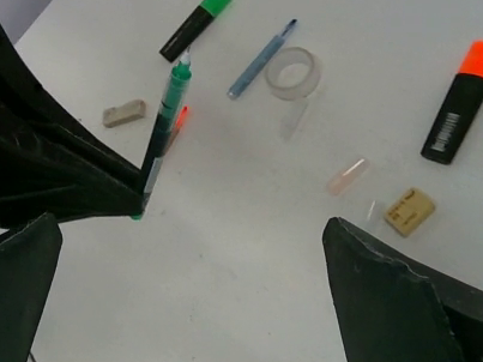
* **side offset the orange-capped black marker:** Right: 0.206 metres
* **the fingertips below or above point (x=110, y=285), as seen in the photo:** Above
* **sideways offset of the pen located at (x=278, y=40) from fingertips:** Right: 0.074 metres
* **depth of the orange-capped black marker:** 0.366 metres
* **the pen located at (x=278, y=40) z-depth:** 0.487 metres
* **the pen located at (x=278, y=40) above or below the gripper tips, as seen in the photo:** Above
